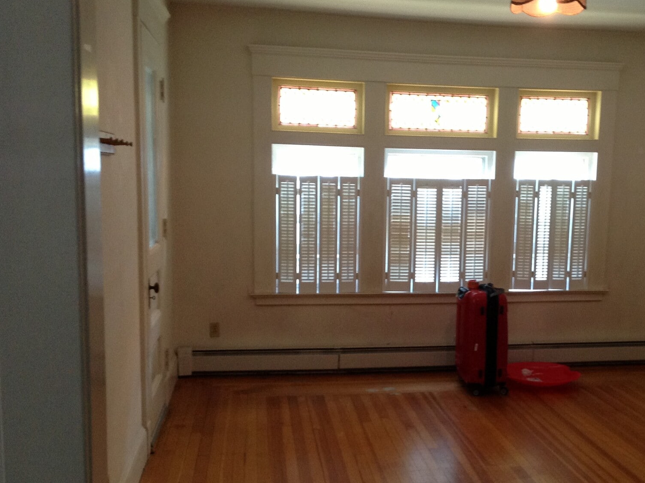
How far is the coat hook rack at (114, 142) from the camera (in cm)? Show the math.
Edges: (99, 135), (133, 145)
Real span ≈ 13.0 cm
Span in pixels = √((133 - 99)² + (145 - 135)²) = 35 px
Focal length ≈ 730 px
Distance = focal length × real span / span in pixels = 730 × 13.0 / 35 = 271.1 cm
